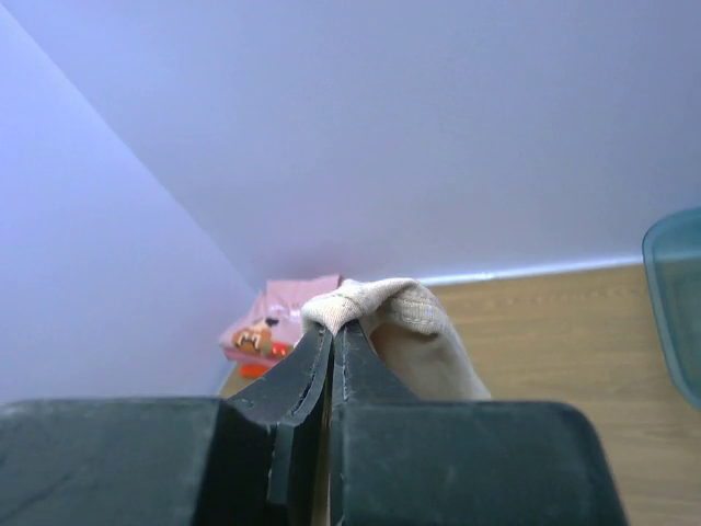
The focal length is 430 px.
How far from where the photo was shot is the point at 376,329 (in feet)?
0.509

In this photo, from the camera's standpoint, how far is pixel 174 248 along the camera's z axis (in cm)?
100.9

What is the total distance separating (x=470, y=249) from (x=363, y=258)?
0.237 m

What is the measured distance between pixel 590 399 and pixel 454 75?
49.2cm

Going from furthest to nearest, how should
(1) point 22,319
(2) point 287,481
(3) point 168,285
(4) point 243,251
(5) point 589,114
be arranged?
(4) point 243,251 > (3) point 168,285 > (1) point 22,319 > (5) point 589,114 > (2) point 287,481

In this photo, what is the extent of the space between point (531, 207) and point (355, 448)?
2.526 feet

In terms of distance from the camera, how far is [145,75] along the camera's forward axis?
2.574 feet

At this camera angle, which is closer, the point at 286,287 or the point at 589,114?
the point at 589,114

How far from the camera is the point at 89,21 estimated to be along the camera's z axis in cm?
73.9

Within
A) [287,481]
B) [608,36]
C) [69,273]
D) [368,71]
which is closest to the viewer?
[287,481]

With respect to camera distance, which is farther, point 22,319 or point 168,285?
point 168,285

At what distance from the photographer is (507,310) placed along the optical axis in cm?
76.5

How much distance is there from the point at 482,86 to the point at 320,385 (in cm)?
62.9

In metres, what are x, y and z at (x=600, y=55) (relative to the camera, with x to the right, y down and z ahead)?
(0.314, -0.267, 0.541)

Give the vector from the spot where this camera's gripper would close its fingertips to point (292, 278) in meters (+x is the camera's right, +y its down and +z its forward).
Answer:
(-0.146, 0.013, 0.952)

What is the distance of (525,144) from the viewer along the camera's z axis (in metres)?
0.656

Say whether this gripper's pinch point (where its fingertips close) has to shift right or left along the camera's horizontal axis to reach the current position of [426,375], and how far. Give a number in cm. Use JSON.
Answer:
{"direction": "right", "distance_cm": 3.3}

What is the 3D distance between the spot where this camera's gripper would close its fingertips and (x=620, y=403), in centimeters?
57.4

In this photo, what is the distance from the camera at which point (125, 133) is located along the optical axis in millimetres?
912

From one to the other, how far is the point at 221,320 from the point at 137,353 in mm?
233

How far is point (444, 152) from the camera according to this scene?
0.710 meters

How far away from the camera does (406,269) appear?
3.079 ft

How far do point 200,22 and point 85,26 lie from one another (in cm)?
24.1

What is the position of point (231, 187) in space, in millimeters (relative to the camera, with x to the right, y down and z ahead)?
(-261, -169, 933)

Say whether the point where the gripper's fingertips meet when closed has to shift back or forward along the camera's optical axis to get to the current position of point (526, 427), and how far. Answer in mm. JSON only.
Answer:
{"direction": "back", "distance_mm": 117}

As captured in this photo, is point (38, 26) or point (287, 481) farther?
point (38, 26)

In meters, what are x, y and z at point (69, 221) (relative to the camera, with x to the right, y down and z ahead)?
(-0.544, -0.085, 0.823)
